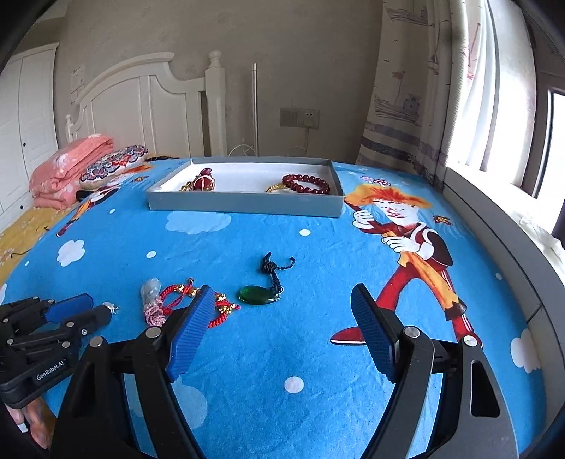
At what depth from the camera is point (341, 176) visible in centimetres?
40.7

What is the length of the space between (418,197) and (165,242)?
1.385ft

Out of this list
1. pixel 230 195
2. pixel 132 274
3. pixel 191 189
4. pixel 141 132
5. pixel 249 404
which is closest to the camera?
pixel 249 404

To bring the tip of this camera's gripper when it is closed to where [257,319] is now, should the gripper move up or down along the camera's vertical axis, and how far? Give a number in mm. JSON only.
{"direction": "down", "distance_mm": 31}

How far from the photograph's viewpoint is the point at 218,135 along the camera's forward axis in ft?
2.971

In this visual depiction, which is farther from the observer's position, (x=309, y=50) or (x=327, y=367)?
(x=309, y=50)

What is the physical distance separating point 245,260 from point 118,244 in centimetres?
18.3

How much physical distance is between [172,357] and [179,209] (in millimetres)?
271

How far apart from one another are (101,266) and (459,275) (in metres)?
0.426

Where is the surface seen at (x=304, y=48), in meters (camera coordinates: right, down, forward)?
(0.087, -0.799, 0.683)

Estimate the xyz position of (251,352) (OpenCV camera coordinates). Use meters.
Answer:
(-0.023, 0.084, 0.137)

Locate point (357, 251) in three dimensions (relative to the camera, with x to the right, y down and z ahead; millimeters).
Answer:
(80, 20, 226)

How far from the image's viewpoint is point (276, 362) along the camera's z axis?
0.428ft

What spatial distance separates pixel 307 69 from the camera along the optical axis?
0.739m

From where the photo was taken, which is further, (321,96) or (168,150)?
(168,150)

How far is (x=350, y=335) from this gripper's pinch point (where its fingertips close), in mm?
66

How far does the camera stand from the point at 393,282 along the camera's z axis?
18.8 centimetres

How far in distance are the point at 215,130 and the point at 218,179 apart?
2.157 ft

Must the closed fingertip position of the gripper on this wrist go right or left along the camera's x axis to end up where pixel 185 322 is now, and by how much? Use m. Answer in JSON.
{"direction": "left", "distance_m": 0.041}

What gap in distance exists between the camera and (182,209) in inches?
11.50

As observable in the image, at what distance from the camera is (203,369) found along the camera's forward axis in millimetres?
122

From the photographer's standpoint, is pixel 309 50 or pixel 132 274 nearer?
pixel 132 274

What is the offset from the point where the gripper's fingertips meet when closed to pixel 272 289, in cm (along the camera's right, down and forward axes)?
(-1.1, 1.2, 5.3)

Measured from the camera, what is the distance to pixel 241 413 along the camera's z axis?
9.8 centimetres

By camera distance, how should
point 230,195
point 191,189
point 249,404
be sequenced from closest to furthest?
point 249,404
point 230,195
point 191,189

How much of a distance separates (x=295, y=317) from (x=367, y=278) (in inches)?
3.20

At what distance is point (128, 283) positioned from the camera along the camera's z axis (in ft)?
0.586
